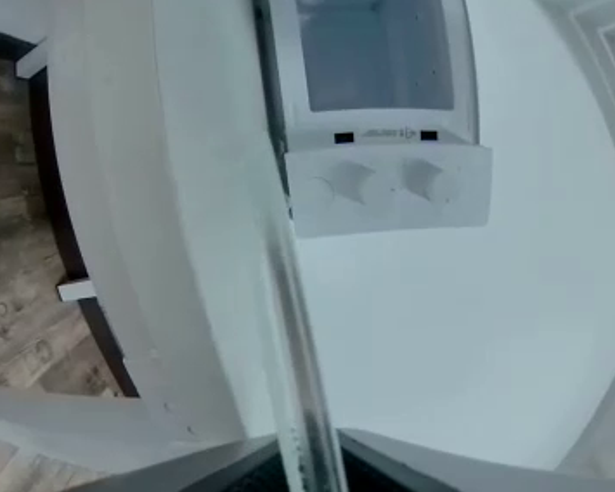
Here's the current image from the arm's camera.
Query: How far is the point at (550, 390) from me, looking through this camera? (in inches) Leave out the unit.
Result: 30.0
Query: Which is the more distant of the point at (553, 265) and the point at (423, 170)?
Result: point at (553, 265)
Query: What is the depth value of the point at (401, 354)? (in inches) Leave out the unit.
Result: 28.3
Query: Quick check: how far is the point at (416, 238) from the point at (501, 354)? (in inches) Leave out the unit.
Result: 21.3
